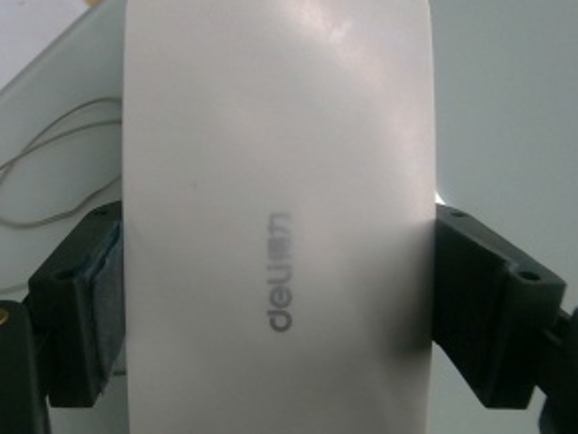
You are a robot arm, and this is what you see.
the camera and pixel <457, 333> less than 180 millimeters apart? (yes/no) Yes.
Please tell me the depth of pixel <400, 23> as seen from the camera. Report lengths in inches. Around 3.5 inches.
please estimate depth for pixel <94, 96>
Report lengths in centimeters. Around 11.4 centimeters.
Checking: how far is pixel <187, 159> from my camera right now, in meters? Around 0.084 meters.
